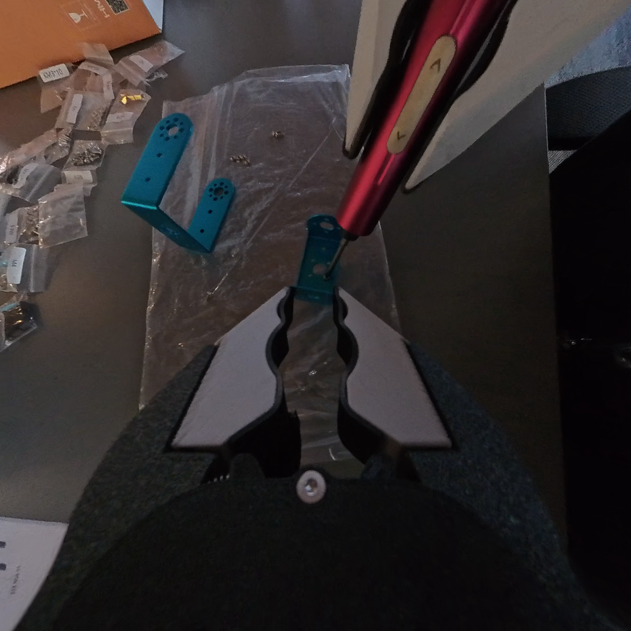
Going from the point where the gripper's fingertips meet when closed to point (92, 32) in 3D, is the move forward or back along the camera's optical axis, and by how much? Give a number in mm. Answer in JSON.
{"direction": "forward", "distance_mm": 113}

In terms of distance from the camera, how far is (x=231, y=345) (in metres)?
0.093

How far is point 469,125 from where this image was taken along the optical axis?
8.5 centimetres

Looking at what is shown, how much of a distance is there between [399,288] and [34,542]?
28.0 centimetres

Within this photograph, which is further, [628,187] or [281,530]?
[628,187]

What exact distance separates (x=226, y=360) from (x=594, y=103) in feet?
1.378

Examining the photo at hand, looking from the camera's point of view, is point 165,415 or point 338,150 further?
point 338,150

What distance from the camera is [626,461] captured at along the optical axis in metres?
0.123

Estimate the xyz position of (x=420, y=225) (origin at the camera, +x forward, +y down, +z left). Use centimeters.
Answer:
(17.7, -6.0, -7.0)

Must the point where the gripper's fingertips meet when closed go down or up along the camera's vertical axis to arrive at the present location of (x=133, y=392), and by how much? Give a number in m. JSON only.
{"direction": "down", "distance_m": 0.067}

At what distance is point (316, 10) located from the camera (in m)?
0.246

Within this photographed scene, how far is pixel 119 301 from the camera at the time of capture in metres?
0.202

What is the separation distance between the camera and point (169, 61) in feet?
0.867

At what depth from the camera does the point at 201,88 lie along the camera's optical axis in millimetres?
247

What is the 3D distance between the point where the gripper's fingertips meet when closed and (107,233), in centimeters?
19.5

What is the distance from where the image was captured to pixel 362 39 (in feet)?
0.283

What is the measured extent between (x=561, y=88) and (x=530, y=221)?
9.58 inches

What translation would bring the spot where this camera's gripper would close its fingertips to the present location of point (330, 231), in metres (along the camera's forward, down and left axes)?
(0.002, -0.034, -0.009)

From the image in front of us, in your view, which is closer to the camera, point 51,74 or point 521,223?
point 521,223

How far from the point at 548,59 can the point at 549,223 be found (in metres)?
0.121

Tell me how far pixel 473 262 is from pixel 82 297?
28.6 cm

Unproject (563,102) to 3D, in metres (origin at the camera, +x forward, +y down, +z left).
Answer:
(0.273, -0.219, -0.255)

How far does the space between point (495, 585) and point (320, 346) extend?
13.1 cm

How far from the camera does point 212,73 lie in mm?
250

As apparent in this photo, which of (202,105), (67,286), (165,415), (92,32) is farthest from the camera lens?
(92,32)

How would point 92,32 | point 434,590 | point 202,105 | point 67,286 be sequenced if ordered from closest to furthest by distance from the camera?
1. point 434,590
2. point 67,286
3. point 202,105
4. point 92,32

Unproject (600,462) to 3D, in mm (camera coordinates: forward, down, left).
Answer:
(129, 71, -138)
